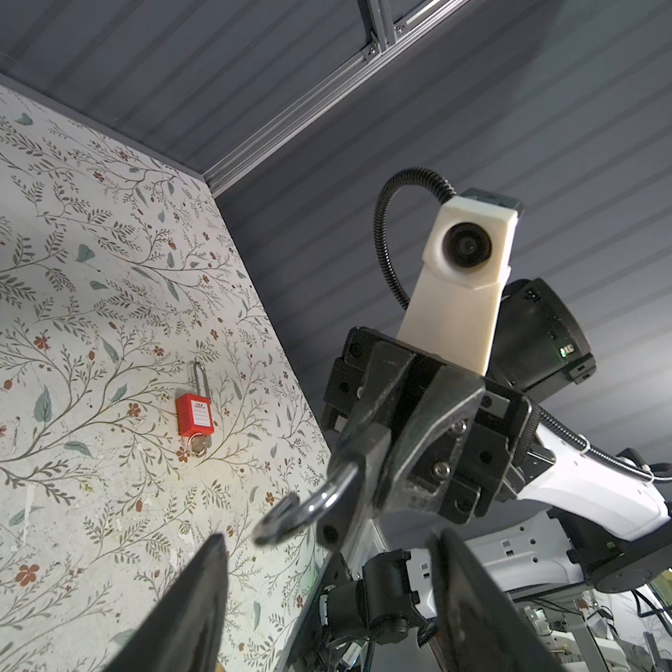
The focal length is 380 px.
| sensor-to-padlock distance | 46 centimeters. |
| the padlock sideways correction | Left: 16 centimeters. |
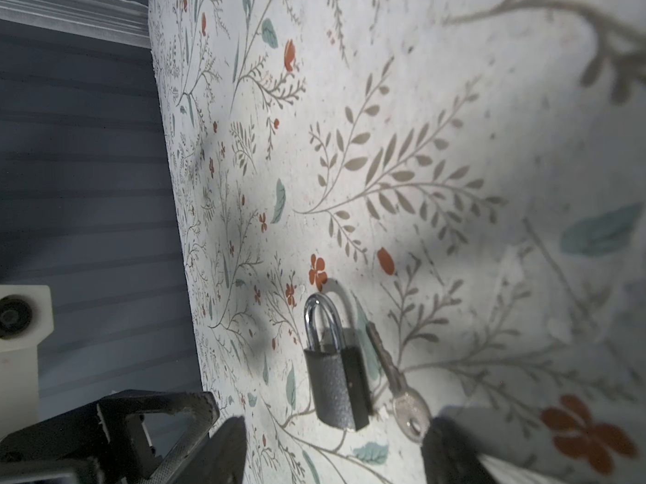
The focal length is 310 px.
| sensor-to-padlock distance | 12 centimeters. |
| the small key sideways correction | Right: 3 centimeters. |
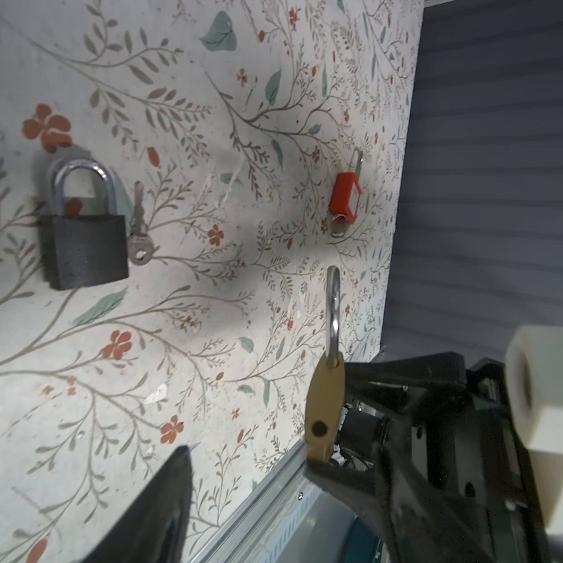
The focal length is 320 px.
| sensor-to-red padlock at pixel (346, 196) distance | 36 centimeters. |
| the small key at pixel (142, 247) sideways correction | Left: 7 centimeters. |
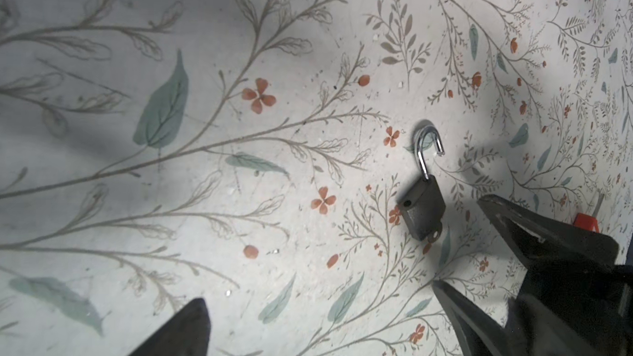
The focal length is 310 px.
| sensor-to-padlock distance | 20 centimeters. |
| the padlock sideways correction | Right: 4 centimeters. |
